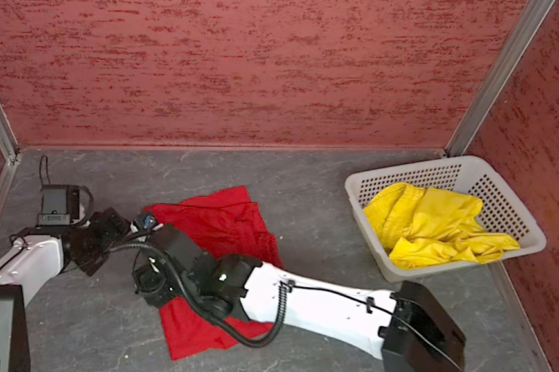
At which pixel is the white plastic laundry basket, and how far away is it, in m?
(471, 177), 1.094 m
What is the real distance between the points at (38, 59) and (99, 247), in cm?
49.0
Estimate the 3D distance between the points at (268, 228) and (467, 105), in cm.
60.1
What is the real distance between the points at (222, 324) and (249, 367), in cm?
33.5
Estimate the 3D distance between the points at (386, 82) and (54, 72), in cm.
78.5
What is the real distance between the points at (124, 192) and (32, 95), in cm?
32.9
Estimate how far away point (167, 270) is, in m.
0.64
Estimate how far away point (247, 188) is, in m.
1.15
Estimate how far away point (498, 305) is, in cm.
96.8
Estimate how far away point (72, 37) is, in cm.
101.7
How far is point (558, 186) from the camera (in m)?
0.92
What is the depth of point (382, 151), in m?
1.25
